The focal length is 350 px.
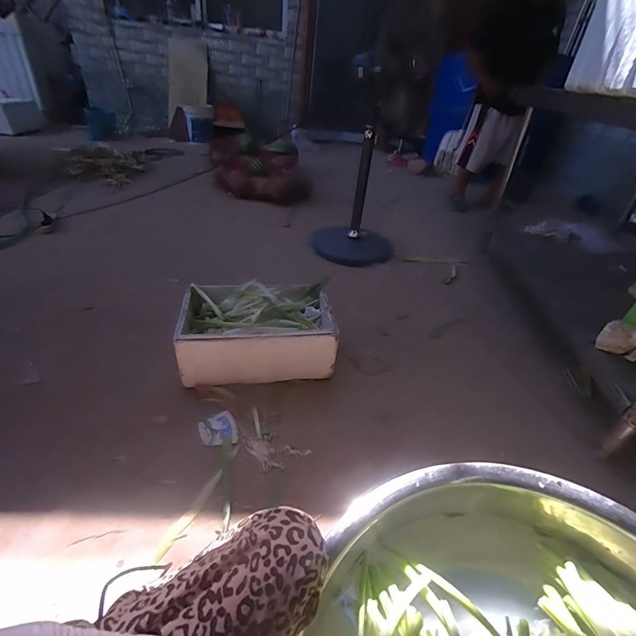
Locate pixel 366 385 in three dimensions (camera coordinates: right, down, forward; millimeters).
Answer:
(155, 214, 1107)

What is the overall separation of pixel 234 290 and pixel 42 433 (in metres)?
0.661

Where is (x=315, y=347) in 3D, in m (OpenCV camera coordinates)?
(-0.007, 0.088, 1.045)

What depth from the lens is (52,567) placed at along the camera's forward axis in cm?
65.7

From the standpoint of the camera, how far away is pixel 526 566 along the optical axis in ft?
2.122

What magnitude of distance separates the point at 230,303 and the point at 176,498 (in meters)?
0.596

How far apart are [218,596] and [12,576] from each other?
1.875 feet

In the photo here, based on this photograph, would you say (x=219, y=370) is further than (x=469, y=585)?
Yes

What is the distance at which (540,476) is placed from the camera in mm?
636

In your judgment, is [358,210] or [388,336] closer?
[388,336]

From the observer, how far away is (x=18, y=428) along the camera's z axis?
92.1 cm

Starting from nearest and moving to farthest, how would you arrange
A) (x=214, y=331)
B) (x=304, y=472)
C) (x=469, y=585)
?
1. (x=469, y=585)
2. (x=304, y=472)
3. (x=214, y=331)

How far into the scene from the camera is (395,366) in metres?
1.218

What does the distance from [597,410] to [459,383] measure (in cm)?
40.8

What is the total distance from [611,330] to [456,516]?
0.804 metres

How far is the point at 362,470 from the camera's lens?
34.09 inches

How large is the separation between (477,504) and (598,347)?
74.0 centimetres

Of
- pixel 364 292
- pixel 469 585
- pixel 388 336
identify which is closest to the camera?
pixel 469 585

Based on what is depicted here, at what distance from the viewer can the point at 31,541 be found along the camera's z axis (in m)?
0.693

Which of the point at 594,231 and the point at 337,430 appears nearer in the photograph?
the point at 337,430

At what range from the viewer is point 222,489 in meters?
0.787

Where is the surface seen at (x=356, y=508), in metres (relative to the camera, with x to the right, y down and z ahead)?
(0.062, 0.306, 0.562)

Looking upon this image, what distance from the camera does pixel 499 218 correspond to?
2.153 metres
